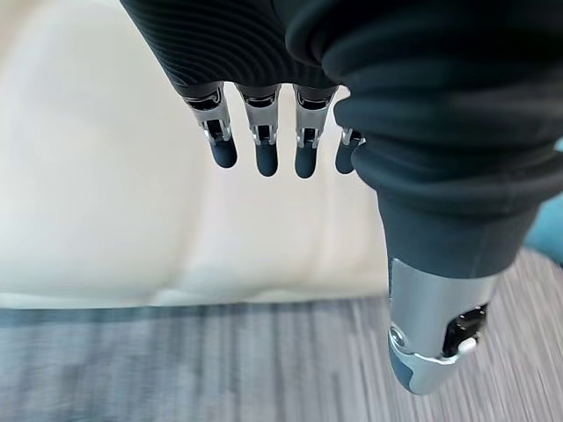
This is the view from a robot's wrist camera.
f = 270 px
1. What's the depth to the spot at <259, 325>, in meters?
Approx. 0.70 m.
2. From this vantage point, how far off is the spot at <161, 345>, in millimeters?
Approx. 563 mm.
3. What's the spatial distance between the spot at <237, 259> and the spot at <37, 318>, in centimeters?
Approx. 41 cm.
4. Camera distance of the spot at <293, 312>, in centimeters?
Approx. 76 cm.
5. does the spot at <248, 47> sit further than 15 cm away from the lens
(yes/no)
No.
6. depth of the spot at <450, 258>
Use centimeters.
Approx. 6 cm.
